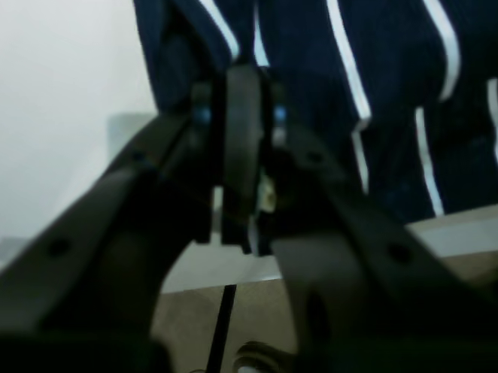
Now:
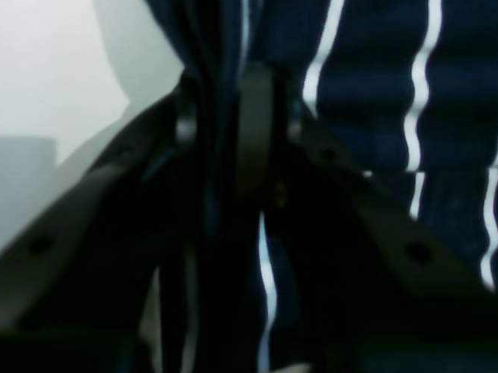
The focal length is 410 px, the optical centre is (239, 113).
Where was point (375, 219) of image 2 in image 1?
on the gripper
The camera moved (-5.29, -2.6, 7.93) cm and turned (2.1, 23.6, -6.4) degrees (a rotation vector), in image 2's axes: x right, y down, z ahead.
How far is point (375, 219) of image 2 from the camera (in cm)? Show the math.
In image 1: it moves with the camera, so can't triangulate
Estimated depth ≈ 6.9 cm
